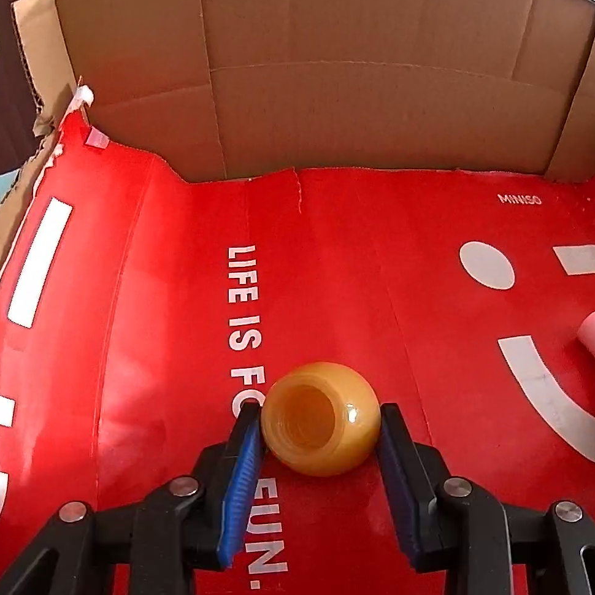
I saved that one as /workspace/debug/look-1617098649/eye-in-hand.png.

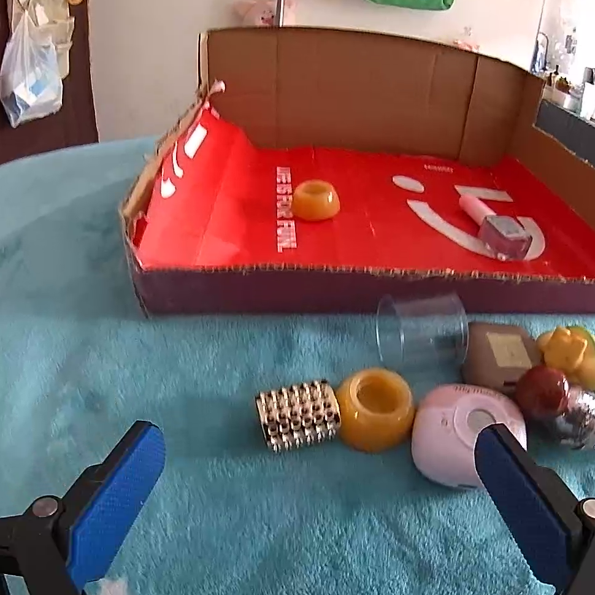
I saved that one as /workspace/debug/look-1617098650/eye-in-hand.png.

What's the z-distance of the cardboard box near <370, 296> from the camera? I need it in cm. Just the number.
19.1

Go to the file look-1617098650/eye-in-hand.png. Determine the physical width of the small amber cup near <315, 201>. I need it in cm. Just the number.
3.5

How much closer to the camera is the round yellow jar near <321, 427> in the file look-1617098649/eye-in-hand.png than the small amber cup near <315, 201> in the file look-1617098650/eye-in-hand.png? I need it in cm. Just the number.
16.5

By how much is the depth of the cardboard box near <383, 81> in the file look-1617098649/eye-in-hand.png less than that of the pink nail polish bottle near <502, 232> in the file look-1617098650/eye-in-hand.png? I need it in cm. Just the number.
9.0

